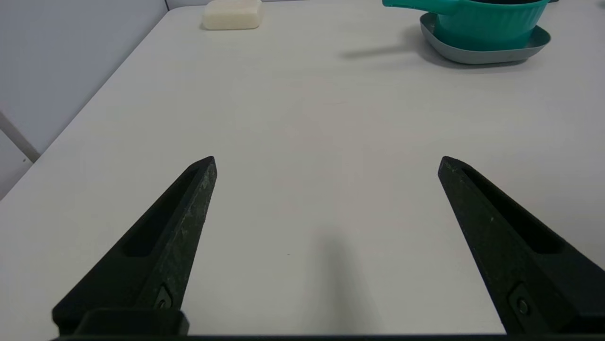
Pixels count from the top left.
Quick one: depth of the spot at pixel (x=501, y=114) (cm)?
28.9 cm
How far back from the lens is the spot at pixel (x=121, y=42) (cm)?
41.5 cm
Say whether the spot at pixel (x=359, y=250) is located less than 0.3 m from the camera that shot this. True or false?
True
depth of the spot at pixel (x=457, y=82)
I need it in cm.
33.3 cm
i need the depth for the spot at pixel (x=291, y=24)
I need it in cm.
47.7 cm
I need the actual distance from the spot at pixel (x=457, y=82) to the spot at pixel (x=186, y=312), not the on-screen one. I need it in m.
0.338 m
